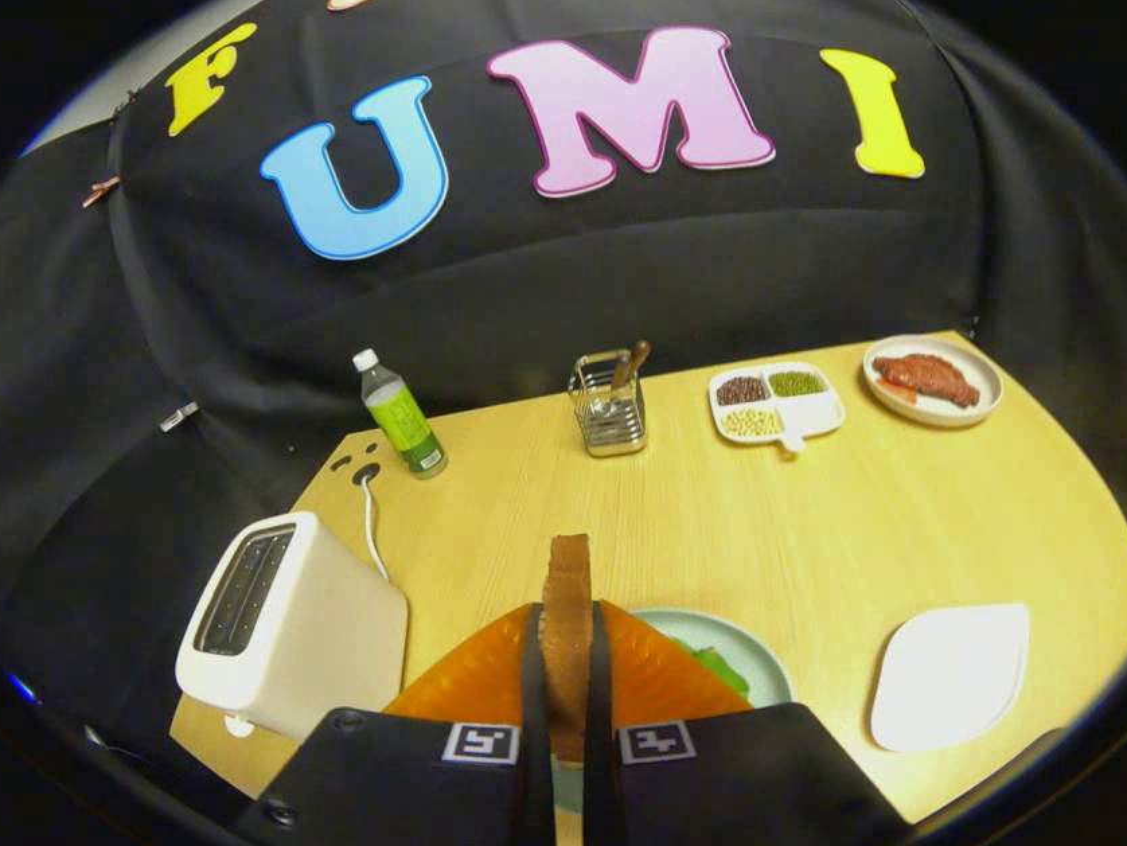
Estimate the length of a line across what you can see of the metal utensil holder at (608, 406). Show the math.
True span ≈ 8.1 cm
Edge pixels: (574, 412), (642, 395)
Span in the image = sqrt((642 - 574)^2 + (412 - 395)^2) = 70 px
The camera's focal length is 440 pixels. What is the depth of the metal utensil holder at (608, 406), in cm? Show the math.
Distance = focal length * true span / span in the image = 440 * 8.1 / 70 = 50.9 cm
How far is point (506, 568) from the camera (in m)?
0.417
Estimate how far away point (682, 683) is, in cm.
8.6
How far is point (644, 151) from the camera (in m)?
0.461
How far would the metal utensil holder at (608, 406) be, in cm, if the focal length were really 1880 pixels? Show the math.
Distance = focal length * true span / span in the image = 1880 * 8.1 / 70 = 217.5 cm
